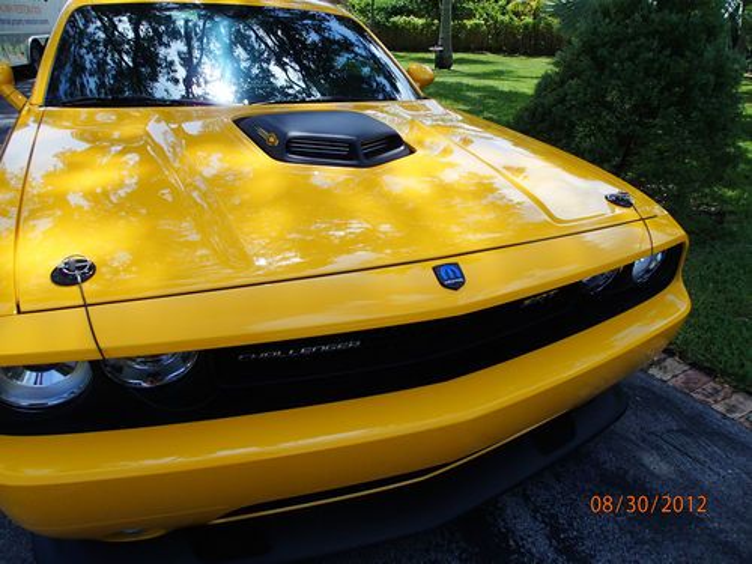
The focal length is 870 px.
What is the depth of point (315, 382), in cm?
199.8
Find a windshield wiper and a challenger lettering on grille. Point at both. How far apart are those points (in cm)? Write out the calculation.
Windshield wiper: pixel (130, 101), depth ≈ 289.6 cm
Challenger lettering on grille: pixel (300, 351), depth ≈ 195.1 cm
Gap across the image ≈ 99.1 cm
Depth gap = 289.6 − 195.1 = 94.5 cm
Straight-line distance = √(gap across the image² + depth gap²) = √(99.1² + 94.5²) = 136.9 cm
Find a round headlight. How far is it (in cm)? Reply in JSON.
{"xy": [151, 369], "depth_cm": 189.4}
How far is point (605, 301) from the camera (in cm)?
239.9
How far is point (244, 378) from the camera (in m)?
1.958
